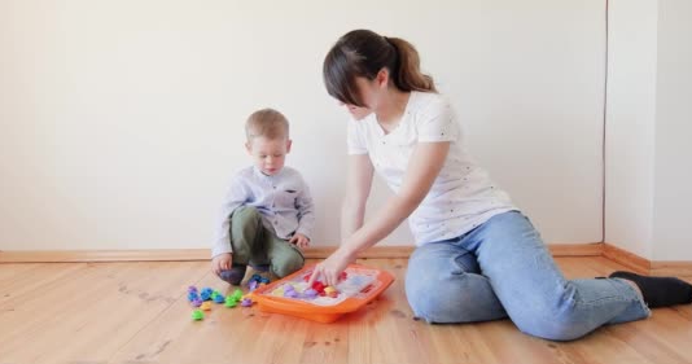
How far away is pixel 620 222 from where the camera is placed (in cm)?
151

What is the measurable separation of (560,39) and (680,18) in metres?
0.33

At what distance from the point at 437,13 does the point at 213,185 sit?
0.89 meters

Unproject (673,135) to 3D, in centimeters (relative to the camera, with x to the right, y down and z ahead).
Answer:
(86, -12, 133)

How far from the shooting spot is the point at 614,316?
0.99m

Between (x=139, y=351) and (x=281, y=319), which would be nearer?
(x=139, y=351)

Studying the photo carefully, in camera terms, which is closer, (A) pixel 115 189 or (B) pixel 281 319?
(B) pixel 281 319

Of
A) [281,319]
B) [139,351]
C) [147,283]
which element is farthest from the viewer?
[147,283]

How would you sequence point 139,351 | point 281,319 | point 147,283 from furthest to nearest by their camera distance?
point 147,283 > point 281,319 > point 139,351

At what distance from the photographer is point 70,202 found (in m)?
1.63

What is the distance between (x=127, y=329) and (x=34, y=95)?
0.98 meters

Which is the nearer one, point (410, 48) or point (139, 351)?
point (139, 351)

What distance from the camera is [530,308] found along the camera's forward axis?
94 centimetres

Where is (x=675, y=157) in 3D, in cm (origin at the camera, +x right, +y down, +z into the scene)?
(87, -7, 134)

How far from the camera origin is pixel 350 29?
157 cm

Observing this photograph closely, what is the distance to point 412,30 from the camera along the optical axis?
5.11ft

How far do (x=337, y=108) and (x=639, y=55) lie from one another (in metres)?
0.87

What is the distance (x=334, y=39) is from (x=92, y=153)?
2.81 feet

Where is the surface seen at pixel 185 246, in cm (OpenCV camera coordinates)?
(-52, 21, 163)

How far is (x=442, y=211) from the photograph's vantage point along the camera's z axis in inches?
46.1

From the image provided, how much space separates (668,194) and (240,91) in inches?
49.6

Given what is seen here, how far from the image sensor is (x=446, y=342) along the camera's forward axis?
94 cm

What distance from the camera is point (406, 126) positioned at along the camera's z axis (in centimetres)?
112
